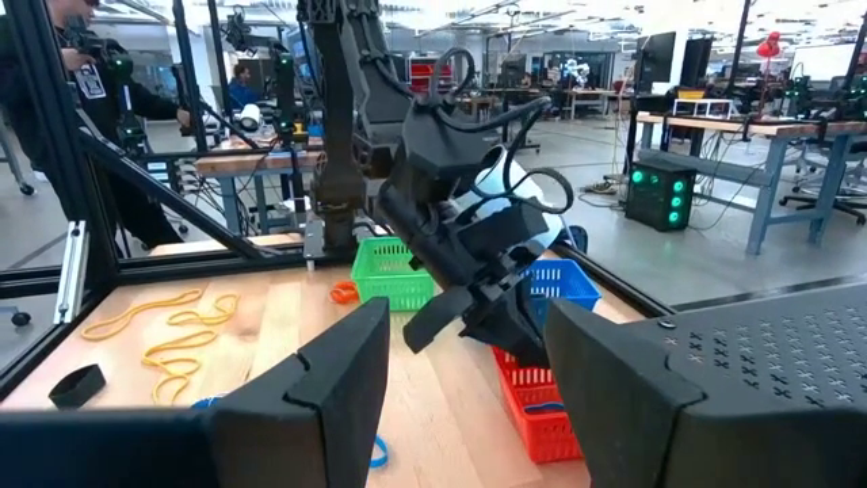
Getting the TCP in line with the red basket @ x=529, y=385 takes 0.08 m right and 0.23 m down.
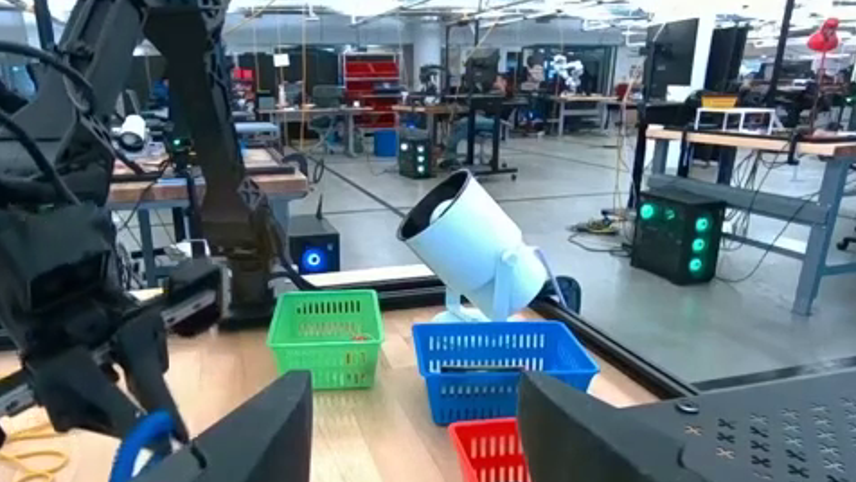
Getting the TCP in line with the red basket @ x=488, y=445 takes 0.08 m right and 0.19 m down.
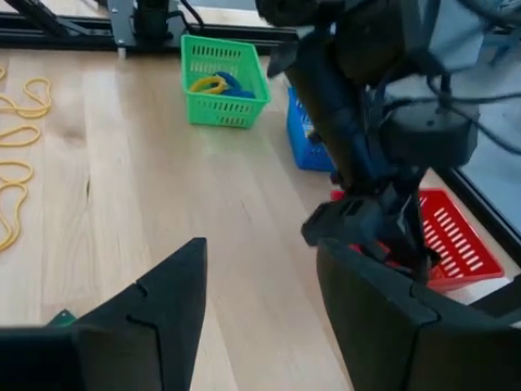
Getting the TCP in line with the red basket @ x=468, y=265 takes 0.24 m right and 0.15 m down.
